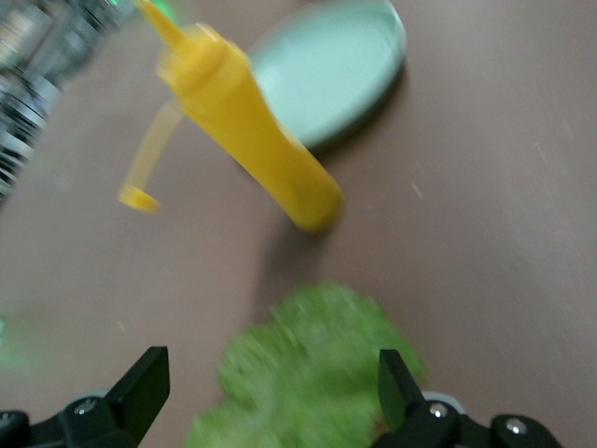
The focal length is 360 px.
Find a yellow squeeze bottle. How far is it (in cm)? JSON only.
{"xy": [206, 70], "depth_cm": 17.4}
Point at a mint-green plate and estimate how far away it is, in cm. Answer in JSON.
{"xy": [326, 67], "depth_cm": 37.2}
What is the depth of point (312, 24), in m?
0.404
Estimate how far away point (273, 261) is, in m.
0.285
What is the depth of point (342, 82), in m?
0.347
